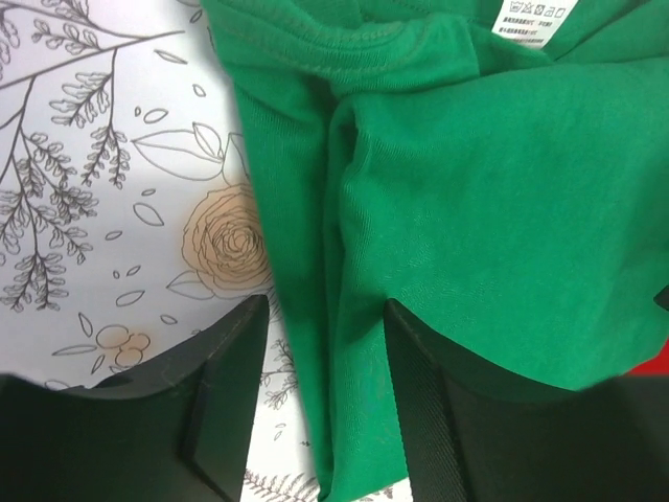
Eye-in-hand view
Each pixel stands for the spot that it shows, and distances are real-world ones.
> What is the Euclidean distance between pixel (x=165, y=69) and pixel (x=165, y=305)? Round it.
0.07 m
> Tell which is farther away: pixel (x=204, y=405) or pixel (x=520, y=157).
pixel (x=520, y=157)
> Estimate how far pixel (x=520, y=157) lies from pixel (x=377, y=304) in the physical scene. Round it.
0.07 m
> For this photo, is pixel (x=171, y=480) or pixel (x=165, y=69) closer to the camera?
pixel (x=171, y=480)
